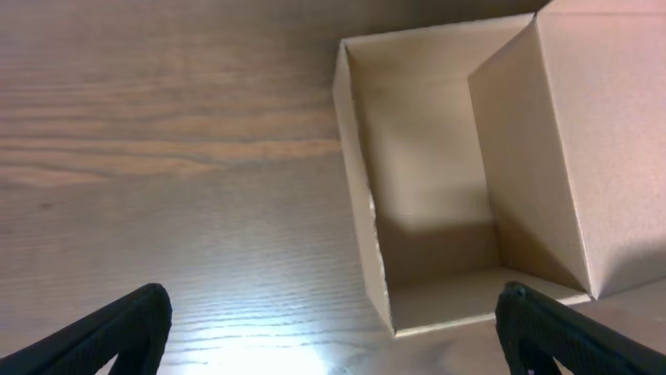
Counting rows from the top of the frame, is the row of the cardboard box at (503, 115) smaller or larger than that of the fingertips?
Smaller.

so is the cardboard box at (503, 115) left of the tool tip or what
No.

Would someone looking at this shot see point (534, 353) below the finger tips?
Yes.

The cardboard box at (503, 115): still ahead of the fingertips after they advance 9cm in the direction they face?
Yes.

